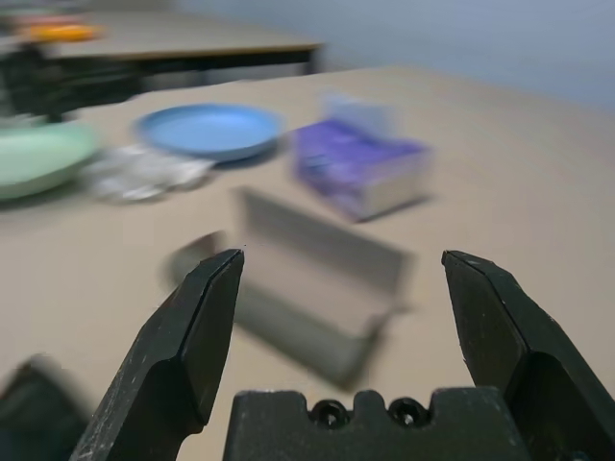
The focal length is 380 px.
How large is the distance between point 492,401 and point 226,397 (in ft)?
0.581

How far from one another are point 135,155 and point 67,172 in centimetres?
7.0

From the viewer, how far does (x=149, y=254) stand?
12.05 inches

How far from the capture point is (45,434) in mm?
160

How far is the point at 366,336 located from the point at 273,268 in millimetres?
103

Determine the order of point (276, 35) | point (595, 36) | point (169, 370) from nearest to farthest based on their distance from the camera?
1. point (169, 370)
2. point (595, 36)
3. point (276, 35)

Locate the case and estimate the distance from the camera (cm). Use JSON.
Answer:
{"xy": [318, 288], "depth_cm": 28.4}

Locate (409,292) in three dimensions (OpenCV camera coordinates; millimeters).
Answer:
(81, 49, 295)

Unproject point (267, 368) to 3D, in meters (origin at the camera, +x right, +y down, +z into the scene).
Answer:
(-0.023, 0.083, 0.226)

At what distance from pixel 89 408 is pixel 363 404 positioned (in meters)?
0.193

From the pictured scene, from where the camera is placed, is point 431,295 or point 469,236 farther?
point 469,236

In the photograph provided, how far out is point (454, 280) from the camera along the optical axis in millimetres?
112

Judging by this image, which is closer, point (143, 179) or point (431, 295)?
point (431, 295)

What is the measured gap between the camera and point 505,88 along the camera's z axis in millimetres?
997

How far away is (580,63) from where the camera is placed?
109.0 centimetres

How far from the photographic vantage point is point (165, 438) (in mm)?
77

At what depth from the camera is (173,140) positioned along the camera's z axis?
49.0cm

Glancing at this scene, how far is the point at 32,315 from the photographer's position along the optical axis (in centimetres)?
24.2
